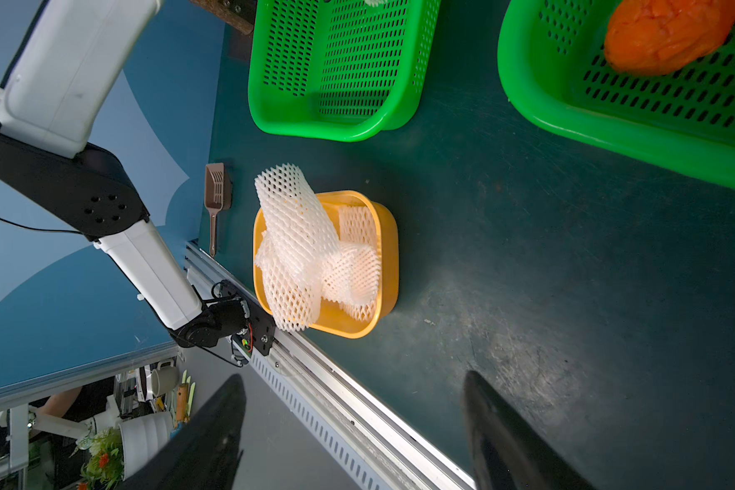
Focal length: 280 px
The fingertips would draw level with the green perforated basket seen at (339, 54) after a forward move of 0.428 m.
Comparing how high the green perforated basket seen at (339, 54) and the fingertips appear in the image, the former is higher.
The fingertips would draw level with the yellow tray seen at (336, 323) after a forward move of 0.213 m.
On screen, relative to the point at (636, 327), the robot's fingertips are lower.
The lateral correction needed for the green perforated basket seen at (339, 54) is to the left.
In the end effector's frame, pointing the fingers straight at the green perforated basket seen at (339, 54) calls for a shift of 0.016 m to the left and 0.125 m up.
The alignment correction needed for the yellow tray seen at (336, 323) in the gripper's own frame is 0.016 m to the left and 0.170 m down.
